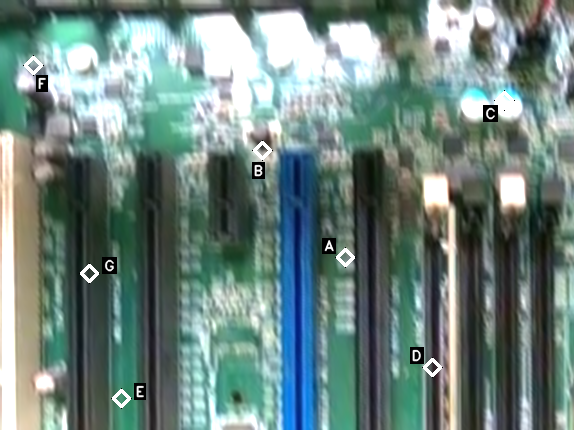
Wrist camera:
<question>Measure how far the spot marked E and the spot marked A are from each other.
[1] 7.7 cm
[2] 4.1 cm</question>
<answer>[1]</answer>
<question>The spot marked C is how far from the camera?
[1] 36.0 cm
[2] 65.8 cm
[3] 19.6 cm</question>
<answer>[3]</answer>
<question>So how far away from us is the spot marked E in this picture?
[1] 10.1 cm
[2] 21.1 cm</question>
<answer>[2]</answer>
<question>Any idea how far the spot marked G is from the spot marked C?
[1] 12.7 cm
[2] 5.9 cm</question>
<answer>[1]</answer>
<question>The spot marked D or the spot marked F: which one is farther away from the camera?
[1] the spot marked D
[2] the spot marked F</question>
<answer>[2]</answer>
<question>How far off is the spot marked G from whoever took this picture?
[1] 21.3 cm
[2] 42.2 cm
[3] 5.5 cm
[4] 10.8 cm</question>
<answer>[1]</answer>
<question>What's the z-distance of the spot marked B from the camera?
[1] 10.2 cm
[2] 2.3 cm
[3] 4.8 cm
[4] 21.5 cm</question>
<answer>[4]</answer>
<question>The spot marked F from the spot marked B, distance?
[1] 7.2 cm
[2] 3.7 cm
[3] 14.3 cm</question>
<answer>[1]</answer>
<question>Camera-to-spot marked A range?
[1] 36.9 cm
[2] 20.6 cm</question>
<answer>[2]</answer>
